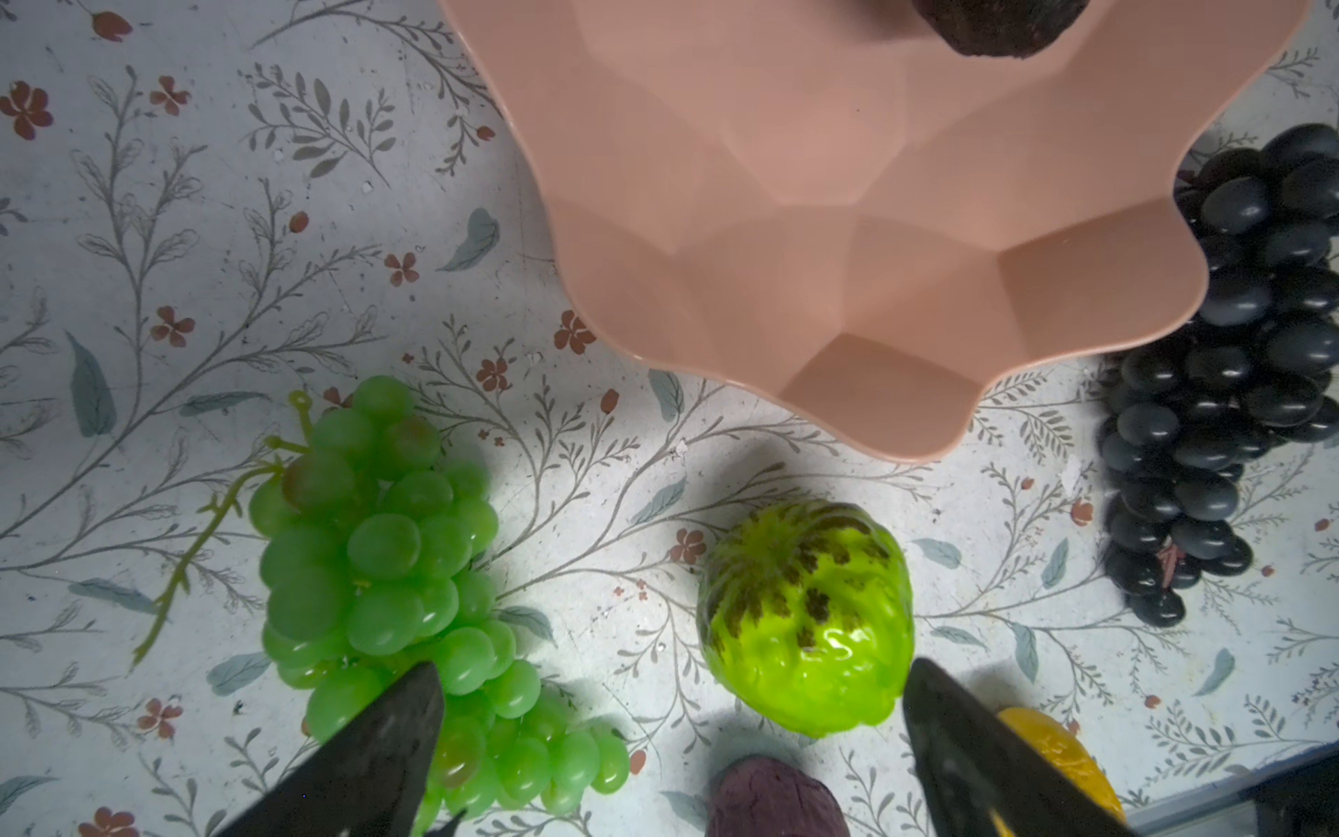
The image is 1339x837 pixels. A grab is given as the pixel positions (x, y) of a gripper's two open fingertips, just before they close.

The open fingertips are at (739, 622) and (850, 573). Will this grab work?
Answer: No

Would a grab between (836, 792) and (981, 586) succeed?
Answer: No

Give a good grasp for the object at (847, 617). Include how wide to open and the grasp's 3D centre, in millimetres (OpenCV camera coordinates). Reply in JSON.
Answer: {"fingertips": [[697, 689], [891, 508]], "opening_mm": 90, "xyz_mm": [44, 59, 164]}

